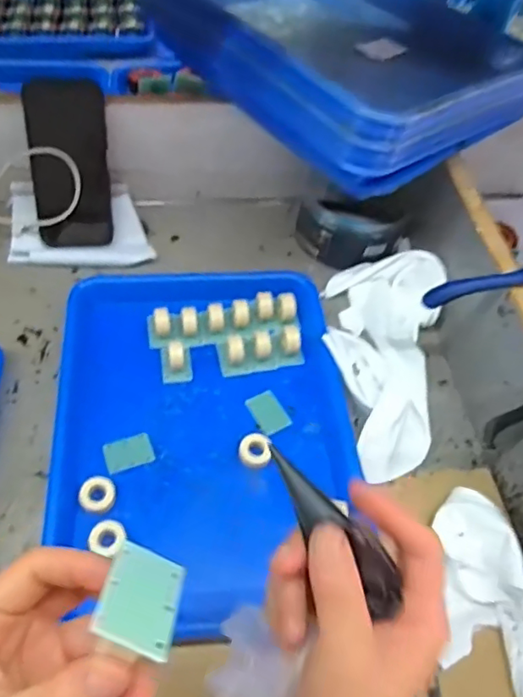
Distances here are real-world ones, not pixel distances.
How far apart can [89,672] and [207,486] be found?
0.274 meters

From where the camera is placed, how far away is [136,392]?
0.494m

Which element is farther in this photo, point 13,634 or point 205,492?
point 205,492

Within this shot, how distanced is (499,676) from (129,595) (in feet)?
1.105

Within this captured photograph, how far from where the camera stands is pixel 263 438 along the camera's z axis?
18.68 inches

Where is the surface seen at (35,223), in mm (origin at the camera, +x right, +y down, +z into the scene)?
(-249, -138, 573)

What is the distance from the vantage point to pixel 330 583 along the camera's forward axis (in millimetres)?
228

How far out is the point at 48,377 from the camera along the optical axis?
500mm

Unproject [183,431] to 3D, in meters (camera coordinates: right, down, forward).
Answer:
(-0.071, 0.075, 0.479)

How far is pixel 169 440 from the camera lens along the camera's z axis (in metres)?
0.473

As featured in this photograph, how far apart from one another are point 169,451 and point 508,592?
0.280 metres

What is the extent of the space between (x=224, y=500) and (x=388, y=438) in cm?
15.4

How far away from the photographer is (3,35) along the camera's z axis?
2.561ft

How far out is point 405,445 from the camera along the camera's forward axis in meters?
0.492

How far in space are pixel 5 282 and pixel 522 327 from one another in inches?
19.35

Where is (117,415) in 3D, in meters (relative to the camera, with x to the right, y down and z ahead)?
(-0.130, 0.060, 0.473)

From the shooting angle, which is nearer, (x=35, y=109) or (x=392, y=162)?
(x=392, y=162)

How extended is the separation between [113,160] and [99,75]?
0.766 ft

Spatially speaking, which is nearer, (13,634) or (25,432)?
(13,634)

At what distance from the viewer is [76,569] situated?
0.212m

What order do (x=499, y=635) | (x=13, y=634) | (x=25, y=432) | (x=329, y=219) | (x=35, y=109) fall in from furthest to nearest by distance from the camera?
(x=329, y=219) → (x=35, y=109) → (x=25, y=432) → (x=499, y=635) → (x=13, y=634)

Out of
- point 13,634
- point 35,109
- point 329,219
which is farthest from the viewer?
point 329,219

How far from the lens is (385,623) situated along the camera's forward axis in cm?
23.5
